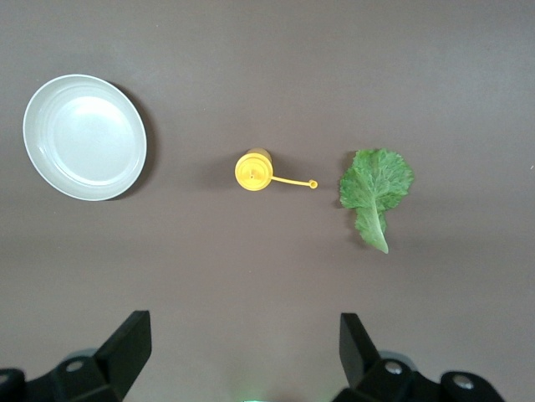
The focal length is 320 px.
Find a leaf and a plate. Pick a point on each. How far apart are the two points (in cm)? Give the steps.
Leaf: pixel (378, 180), depth: about 52.8 cm
Plate: pixel (84, 130), depth: about 52.9 cm
Gap in the image plane: about 48.9 cm
Depth gap = 52.9 - 52.8 = 0.1 cm
Distance = sqrt(gap in the image plane^2 + depth gap^2) = sqrt(48.9^2 + 0.1^2) = 48.9 cm
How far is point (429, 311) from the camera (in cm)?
60.6
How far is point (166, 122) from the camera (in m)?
0.53
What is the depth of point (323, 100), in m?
0.52
